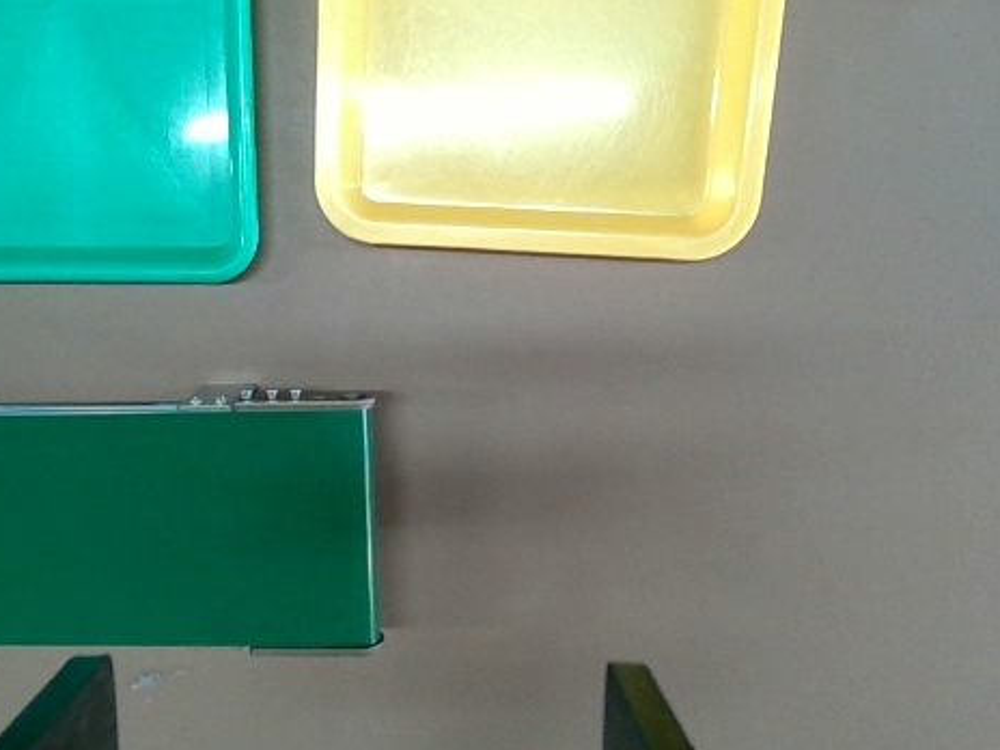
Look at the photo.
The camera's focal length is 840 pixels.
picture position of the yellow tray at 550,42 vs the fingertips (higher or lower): Higher.
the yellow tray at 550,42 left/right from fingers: Right: 0.091 m.
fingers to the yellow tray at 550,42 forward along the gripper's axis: 0.366 m.
